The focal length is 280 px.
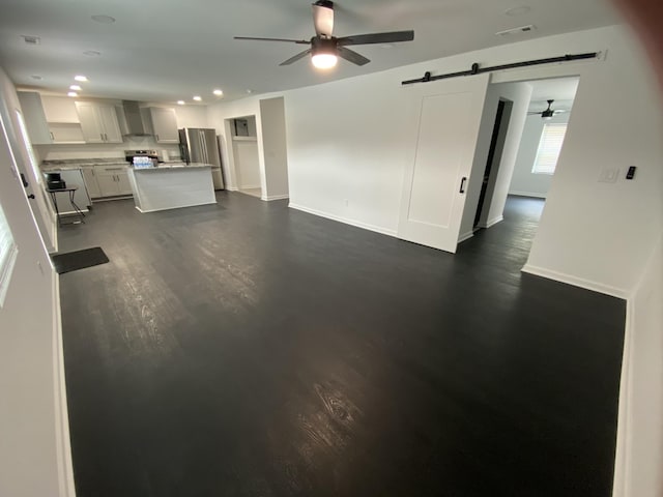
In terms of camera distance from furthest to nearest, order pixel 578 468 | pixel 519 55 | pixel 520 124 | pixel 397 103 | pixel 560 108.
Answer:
pixel 560 108
pixel 520 124
pixel 397 103
pixel 519 55
pixel 578 468

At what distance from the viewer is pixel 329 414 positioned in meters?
1.64

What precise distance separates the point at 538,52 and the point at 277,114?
5413 millimetres

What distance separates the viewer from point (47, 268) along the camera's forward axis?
8.85 feet

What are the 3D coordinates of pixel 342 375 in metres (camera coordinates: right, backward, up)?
(0.07, -1.91, -0.87)

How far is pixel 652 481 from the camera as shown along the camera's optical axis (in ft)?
3.42

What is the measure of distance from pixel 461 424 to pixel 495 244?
3474 mm

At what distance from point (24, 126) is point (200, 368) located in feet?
22.6

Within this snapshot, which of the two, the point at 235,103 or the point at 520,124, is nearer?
the point at 520,124

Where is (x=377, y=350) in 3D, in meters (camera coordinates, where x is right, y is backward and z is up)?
(0.35, -2.14, -0.78)

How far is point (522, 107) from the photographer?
4.87 meters

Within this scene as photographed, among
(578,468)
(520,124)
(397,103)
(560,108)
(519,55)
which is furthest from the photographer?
(560,108)

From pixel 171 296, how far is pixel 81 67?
12.6ft

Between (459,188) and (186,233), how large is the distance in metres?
4.24

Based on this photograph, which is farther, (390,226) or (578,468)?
(390,226)

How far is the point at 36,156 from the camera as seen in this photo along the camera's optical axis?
622 cm

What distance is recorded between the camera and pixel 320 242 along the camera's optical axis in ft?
14.3

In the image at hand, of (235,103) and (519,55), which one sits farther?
(235,103)

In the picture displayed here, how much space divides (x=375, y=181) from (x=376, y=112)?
106cm

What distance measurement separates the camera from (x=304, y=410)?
1667 mm

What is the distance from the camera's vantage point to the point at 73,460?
140 cm

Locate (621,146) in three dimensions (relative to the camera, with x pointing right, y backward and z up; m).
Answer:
(2.74, -2.65, 0.96)
